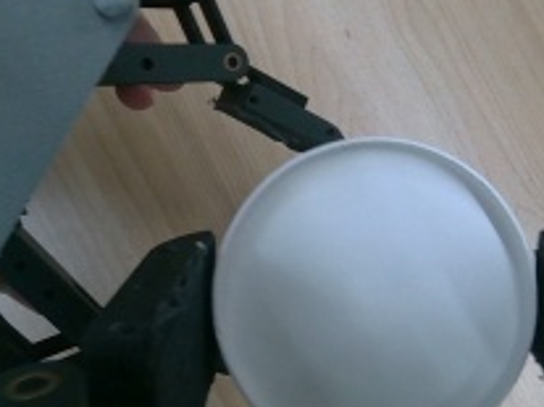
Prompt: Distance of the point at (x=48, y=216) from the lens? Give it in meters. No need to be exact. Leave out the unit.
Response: 0.29

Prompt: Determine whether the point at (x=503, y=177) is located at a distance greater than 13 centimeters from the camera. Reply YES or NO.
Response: YES

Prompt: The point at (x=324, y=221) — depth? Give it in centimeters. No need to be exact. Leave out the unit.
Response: 9

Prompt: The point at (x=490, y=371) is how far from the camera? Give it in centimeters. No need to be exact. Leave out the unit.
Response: 9

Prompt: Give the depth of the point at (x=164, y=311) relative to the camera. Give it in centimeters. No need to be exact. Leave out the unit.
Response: 8

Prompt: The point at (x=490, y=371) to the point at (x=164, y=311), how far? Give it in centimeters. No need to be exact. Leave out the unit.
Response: 5

